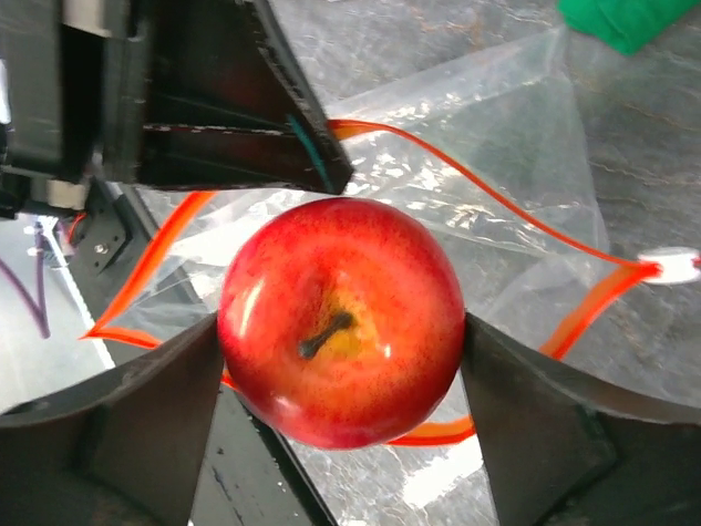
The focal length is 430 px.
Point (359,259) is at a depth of 116 millimetres.
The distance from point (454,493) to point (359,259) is 238 millimetres.
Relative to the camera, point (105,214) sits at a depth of 448 millimetres.
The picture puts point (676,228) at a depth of 238 millimetres.
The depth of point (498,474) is 111 millimetres.
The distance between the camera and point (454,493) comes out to 285 millimetres.
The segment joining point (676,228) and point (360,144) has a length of 206 millimetres.
